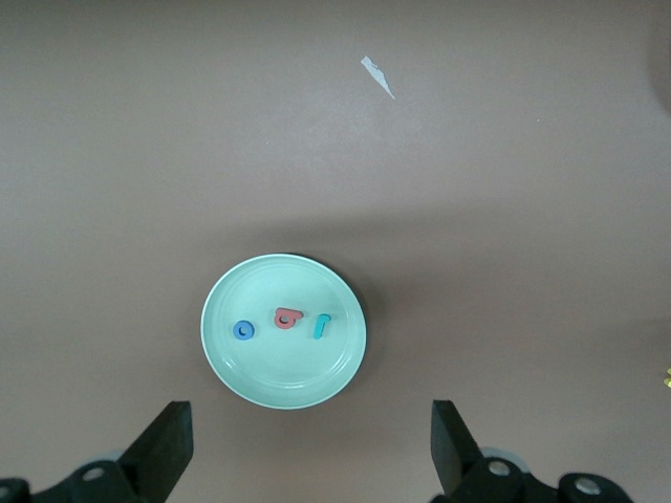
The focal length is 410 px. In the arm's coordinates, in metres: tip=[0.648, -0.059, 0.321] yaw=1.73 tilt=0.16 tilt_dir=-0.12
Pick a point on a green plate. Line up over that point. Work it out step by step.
Green plate: at (236, 363)
Going straight down, the gripper lands at: (342, 242)
Offset right in the image ≈ -0.136 m
Offset up in the image ≈ -0.153 m
Image right, in the arm's axes = (cos(yaw), sin(yaw)) = (cos(1.73), sin(1.73)) = (-0.159, 0.987)
Image up, in the arm's axes = (-sin(yaw), cos(yaw)) = (-0.987, -0.159)
Move = offset right · image right + offset up · image up = -0.136 · (-0.159, 0.987) + (-0.153) · (-0.987, -0.159) = (0.173, -0.110) m
Goal = tip + move = (0.648, -0.059) + (0.173, -0.110) = (0.821, -0.169) m
Length of the move = √(0.173² + (-0.110)²) = 0.205 m
Lined up already (within 0.02 m)? 0.205 ≥ 0.02, so no
